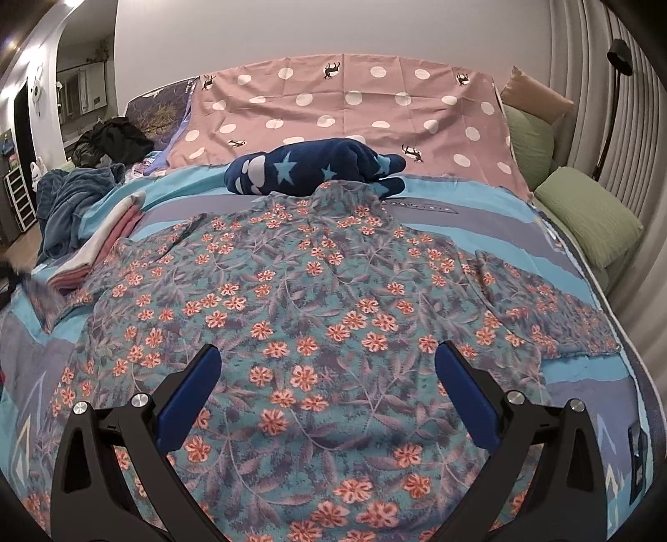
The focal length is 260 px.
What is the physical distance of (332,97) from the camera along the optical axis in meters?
0.867

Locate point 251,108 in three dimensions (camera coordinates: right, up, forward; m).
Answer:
(-0.327, 0.679, 0.874)

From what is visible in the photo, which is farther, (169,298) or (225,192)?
(225,192)

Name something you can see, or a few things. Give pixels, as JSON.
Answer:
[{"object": "bed", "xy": [583, 380]}]

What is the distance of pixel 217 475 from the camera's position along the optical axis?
0.352ft

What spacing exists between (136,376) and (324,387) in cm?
14.8

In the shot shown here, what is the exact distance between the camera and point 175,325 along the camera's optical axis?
0.650 feet

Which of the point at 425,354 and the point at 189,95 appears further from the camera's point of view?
the point at 189,95

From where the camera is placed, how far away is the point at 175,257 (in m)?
0.274

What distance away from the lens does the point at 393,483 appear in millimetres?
111

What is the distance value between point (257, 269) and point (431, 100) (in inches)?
40.57

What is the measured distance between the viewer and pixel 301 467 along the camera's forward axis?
0.399 ft

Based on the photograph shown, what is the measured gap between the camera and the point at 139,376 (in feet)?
0.477

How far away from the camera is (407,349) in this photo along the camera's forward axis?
0.191m

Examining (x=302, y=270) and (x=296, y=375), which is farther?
(x=302, y=270)

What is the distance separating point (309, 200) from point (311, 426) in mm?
322

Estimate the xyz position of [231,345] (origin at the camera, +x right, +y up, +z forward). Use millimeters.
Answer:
(-79, -59, 188)

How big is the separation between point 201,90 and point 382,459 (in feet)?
4.600
